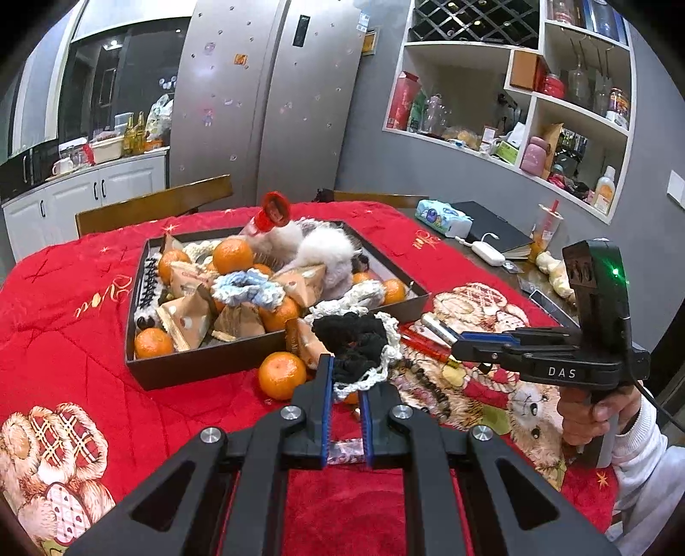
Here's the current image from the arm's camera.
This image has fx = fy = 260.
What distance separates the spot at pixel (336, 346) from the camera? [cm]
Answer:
About 12.5 cm.
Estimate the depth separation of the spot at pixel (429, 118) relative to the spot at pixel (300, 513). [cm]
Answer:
About 83.0 cm.
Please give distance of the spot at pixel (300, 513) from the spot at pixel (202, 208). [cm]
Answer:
About 124.6 cm.
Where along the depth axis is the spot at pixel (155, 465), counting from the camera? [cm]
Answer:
About 11.8 cm.
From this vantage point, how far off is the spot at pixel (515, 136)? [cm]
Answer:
About 65.5 cm.
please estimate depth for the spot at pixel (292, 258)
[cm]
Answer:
About 28.9 cm.
